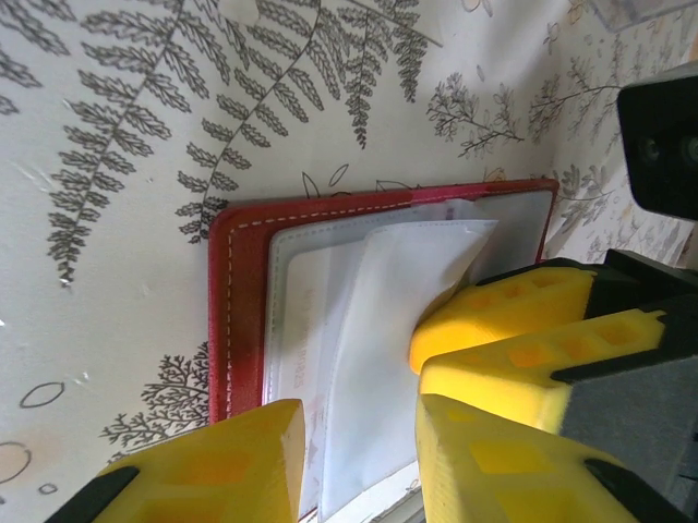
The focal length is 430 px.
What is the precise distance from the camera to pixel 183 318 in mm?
87

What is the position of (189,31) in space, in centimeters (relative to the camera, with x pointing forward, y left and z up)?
(6.8, 2.7, 3.8)

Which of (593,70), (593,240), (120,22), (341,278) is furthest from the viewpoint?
(593,240)

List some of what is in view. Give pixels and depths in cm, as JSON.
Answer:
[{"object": "pale card", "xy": [382, 328], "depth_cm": 12.9}, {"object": "open wallet", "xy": [235, 316], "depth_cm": 9.3}]

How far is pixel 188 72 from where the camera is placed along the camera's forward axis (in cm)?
7.0

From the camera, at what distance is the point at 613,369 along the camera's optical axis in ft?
0.31

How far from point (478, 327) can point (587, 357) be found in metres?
0.04

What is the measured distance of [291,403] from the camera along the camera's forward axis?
0.283 ft

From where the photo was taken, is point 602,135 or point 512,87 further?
point 602,135

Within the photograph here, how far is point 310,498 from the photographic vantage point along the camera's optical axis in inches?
5.64

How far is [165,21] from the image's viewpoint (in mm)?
66

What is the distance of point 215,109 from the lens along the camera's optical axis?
7.6cm

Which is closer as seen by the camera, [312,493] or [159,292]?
[159,292]

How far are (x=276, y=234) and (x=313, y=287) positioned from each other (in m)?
0.02

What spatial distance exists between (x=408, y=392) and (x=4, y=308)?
0.406 feet

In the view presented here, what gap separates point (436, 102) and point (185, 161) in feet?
0.23

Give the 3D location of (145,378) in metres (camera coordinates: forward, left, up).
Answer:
(0.086, 0.042, -0.024)

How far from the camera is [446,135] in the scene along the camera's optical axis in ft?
0.41
